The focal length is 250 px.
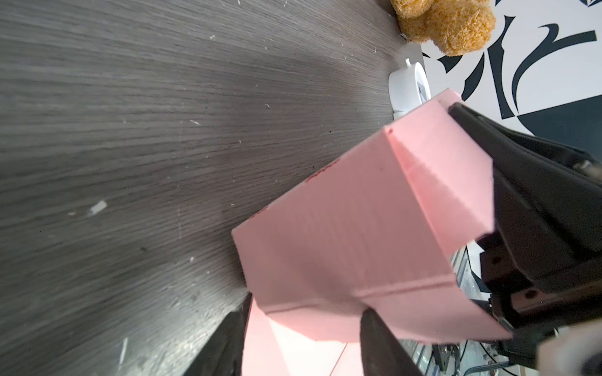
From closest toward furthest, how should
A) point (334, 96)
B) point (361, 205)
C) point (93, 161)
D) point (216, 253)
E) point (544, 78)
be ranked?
1. point (361, 205)
2. point (93, 161)
3. point (216, 253)
4. point (334, 96)
5. point (544, 78)

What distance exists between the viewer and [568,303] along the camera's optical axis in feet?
0.385

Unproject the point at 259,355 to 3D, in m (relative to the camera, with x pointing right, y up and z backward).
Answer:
(-0.025, -0.097, -0.154)

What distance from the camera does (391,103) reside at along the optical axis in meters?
0.394

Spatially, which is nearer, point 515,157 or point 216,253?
point 515,157

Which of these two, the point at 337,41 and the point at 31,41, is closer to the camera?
the point at 31,41

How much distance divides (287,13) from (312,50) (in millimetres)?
37

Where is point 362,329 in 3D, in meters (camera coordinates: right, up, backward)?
(0.023, -0.049, -0.094)

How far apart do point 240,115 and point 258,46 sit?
0.059 metres

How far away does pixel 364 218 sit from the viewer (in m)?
0.084

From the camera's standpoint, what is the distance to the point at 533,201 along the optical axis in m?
0.111

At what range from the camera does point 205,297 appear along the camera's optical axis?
13.3cm

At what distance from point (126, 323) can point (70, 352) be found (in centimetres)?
1.8

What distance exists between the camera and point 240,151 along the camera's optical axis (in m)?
0.162

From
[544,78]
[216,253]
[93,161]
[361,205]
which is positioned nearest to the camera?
[361,205]

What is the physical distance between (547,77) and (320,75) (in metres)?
0.602

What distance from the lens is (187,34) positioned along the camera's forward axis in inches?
5.63

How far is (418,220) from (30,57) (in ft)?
0.491

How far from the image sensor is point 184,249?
128mm

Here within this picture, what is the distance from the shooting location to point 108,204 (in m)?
0.106

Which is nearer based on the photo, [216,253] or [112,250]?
[112,250]

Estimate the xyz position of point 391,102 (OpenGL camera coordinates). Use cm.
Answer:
(14.4, 12.7, -39.4)
